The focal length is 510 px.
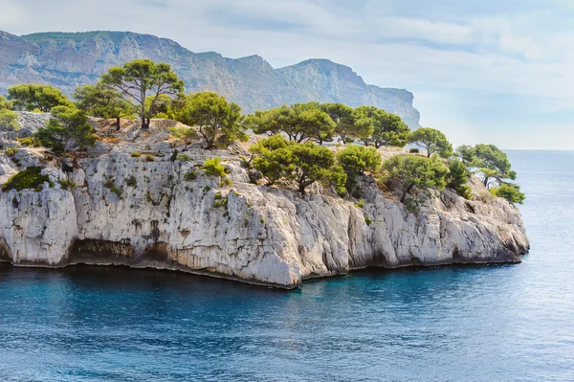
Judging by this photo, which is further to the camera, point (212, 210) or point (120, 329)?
point (212, 210)

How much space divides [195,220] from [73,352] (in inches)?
1273

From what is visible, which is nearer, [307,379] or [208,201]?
[307,379]

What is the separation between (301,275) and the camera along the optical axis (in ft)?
251

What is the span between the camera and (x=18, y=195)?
260ft

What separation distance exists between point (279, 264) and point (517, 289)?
36.1 metres

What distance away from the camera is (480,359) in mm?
51812

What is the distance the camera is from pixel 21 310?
60.1 m

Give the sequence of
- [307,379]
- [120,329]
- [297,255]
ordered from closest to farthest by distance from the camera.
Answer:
[307,379] → [120,329] → [297,255]

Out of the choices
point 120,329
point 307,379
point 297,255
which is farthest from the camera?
point 297,255

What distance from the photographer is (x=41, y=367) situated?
46688 millimetres

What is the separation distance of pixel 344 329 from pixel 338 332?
52.1 inches

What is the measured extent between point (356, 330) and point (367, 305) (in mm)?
9656

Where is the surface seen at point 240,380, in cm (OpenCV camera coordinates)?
(-414, 1692, 4534)

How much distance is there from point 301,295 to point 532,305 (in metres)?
31.2

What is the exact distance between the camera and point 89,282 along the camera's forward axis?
239 ft

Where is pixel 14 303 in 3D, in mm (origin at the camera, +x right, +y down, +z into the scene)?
(-33375, 13843, 62250)

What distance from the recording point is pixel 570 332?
194 feet

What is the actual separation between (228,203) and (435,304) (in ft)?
109

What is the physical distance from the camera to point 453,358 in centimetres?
5175

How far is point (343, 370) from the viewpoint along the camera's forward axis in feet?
156

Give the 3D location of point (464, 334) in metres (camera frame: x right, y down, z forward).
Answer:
(20.33, 16.44, 58.16)

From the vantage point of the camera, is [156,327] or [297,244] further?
[297,244]
